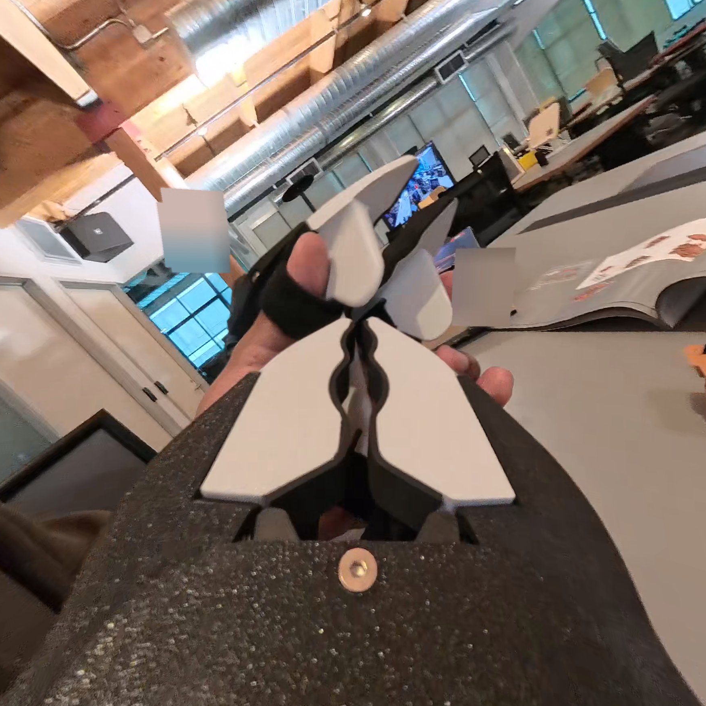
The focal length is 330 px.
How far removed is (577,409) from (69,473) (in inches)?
27.94

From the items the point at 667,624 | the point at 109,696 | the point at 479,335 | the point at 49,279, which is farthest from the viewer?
the point at 49,279

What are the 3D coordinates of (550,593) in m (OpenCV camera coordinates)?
(0.029, 0.035, 0.049)

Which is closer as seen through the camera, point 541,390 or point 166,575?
point 166,575

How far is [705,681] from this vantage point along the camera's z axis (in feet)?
0.342

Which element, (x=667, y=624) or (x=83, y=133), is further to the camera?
(x=83, y=133)

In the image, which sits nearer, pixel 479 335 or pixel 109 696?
pixel 109 696

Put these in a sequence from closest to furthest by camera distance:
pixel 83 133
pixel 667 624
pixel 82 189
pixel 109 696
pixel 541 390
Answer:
1. pixel 109 696
2. pixel 667 624
3. pixel 541 390
4. pixel 83 133
5. pixel 82 189

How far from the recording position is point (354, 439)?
0.474 feet

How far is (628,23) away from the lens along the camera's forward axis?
4.606m

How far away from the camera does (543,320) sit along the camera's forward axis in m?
0.326

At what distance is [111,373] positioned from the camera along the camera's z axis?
287.5 cm

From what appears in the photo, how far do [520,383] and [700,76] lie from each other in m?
4.075

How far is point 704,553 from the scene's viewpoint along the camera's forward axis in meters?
0.126

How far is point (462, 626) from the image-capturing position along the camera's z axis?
4.5 centimetres

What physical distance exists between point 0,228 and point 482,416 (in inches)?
163.59

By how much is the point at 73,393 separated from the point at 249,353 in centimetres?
298.4

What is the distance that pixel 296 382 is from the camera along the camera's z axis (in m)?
0.093

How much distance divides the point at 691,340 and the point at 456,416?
0.227 m

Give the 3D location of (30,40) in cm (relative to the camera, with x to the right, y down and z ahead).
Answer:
(-189.2, -183.9, 188.9)

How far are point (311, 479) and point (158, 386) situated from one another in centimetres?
364.5

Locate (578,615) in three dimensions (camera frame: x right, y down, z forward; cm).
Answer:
(3.2, 3.7, 4.7)

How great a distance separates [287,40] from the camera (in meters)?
3.525
